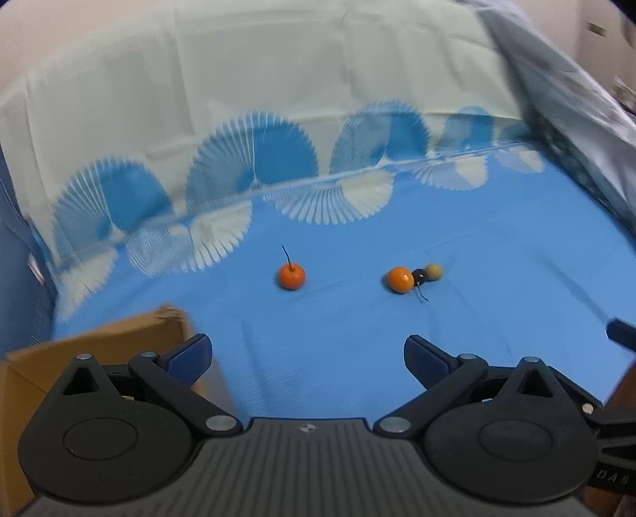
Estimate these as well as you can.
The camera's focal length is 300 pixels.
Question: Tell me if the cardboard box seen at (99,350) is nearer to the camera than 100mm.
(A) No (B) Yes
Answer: (A)

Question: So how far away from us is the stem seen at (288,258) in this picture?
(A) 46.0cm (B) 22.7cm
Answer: (A)

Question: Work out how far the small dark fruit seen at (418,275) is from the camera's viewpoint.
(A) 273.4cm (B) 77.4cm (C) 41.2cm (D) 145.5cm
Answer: (C)

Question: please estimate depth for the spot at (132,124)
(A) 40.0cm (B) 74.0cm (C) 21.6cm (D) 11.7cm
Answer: (A)

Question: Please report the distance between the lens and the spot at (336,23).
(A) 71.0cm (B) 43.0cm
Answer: (B)

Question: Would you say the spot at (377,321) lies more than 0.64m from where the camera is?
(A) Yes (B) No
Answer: (B)

